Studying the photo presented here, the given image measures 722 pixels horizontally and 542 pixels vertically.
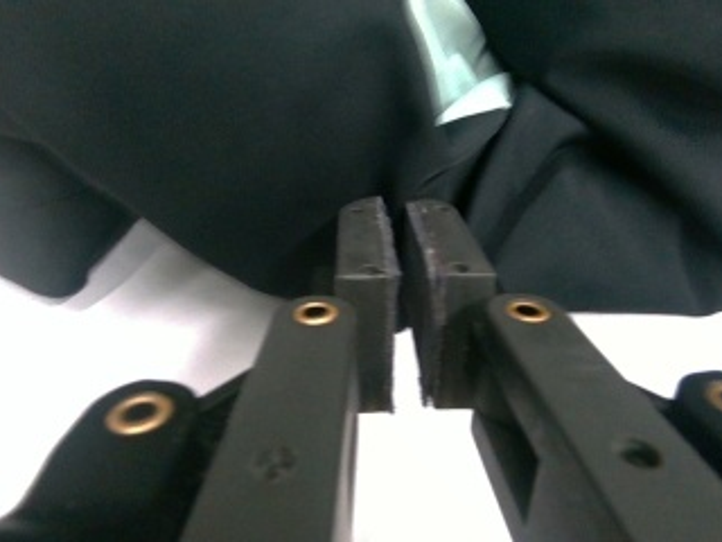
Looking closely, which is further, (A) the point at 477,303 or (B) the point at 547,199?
(B) the point at 547,199

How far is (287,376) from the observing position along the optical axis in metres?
0.06

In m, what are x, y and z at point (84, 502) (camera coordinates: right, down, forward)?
(-0.028, 0.023, 0.050)

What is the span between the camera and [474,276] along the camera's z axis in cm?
8.3

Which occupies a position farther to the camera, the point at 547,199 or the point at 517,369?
the point at 547,199

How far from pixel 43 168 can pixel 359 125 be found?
2.91 inches

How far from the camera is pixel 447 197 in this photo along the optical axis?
0.404 feet

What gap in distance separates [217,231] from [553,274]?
89 millimetres

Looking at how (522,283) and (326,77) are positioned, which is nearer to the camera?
(326,77)

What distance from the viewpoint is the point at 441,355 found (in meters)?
0.09

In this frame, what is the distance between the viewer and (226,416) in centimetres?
6.7

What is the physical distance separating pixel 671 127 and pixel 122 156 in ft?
0.44

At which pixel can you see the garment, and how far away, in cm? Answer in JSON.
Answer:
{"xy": [229, 125], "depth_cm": 9.4}

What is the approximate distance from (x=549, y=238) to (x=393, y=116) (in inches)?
2.27

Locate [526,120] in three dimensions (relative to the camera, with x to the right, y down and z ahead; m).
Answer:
(0.044, -0.040, 0.128)

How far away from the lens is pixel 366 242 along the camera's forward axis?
9.4cm

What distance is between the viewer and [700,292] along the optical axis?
149 mm

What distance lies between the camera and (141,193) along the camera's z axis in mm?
97
